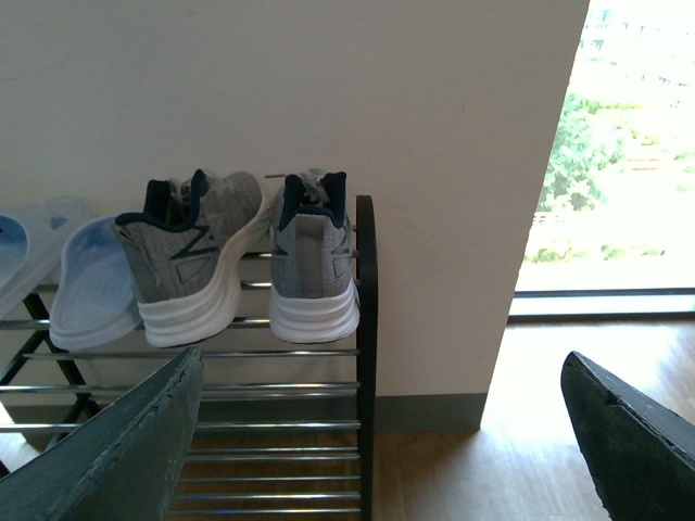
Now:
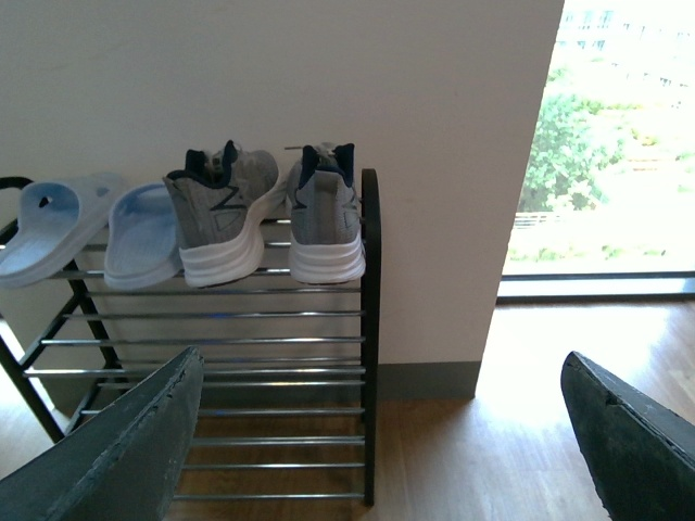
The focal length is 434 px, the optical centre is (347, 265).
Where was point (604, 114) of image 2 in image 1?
[603, 113]
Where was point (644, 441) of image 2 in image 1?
on the gripper
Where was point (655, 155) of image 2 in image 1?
[654, 155]
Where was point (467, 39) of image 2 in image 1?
[468, 39]
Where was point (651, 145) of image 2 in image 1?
[650, 145]
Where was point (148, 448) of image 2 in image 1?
on the gripper
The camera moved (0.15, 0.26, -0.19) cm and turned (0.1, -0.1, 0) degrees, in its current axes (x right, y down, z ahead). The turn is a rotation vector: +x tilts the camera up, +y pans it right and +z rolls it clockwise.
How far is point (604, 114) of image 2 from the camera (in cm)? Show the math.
Same point in image 1: (603, 113)
Lens distortion: small
With the camera's turn undone = (603, 113) rotated by (-0.1, 0.1, 0) degrees = (604, 114)
Shift in x = 604 − 604 = 0 px, too small to triangulate
Depth by eye ≈ 105.4 cm
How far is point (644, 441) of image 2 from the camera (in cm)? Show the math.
Same point in image 1: it moves with the camera, so can't triangulate
Depth by eye ≈ 7.5 cm
